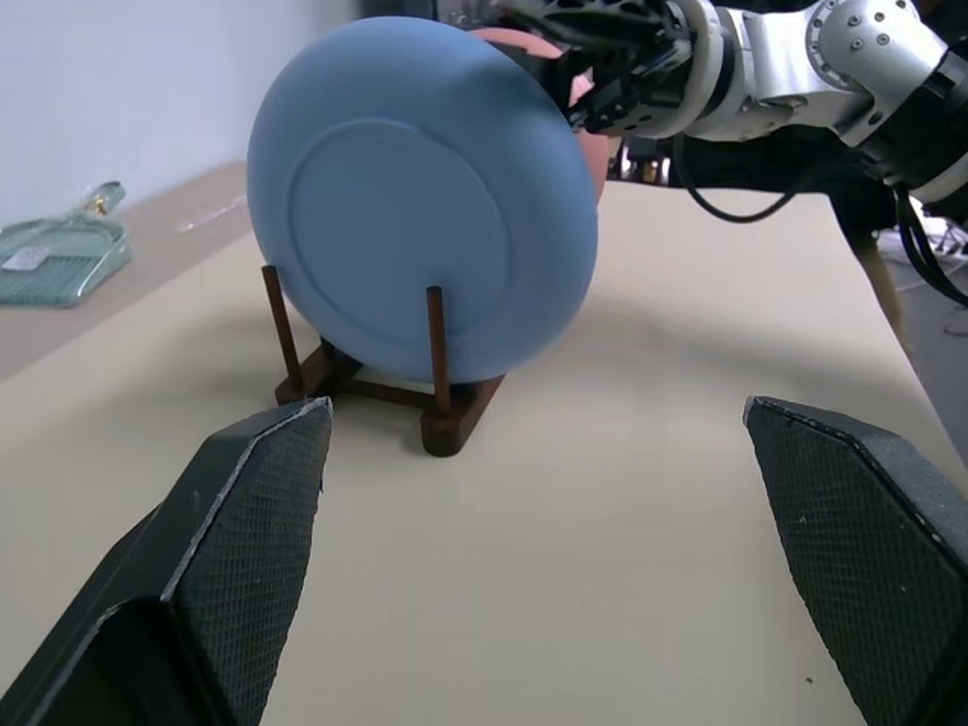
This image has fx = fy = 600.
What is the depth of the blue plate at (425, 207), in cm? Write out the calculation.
Actual size ≈ 16.5 cm
Edges: (312, 46), (530, 357)
Apparent size = sqrt((530 - 312)^2 + (357 - 46)^2) = 380 px
Distance = focal length * actual size / apparent size = 600 * 16.5 / 380 = 26.1 cm
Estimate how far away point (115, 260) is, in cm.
53.3
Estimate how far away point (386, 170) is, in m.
0.246
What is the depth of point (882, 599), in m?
0.067
